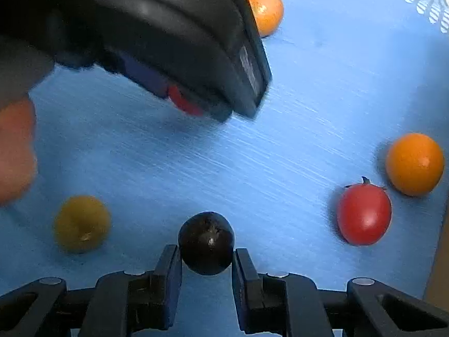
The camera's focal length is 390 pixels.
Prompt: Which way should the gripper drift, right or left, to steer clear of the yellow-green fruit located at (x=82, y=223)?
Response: right

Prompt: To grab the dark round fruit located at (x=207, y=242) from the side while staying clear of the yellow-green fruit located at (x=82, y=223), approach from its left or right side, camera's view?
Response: right

